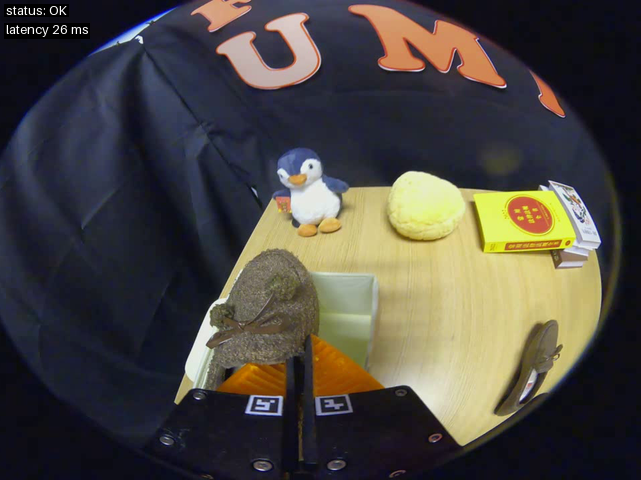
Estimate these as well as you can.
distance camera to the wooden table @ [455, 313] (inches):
12.3
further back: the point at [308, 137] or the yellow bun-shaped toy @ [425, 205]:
point at [308, 137]
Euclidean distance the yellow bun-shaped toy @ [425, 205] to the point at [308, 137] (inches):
17.2
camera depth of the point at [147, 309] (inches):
19.8
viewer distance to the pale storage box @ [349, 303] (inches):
11.3
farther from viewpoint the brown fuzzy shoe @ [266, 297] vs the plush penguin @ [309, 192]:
plush penguin
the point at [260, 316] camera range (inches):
4.7
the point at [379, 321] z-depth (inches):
13.7
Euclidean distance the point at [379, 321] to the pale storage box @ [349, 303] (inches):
4.2
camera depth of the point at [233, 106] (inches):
22.1
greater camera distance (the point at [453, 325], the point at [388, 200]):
point at [388, 200]
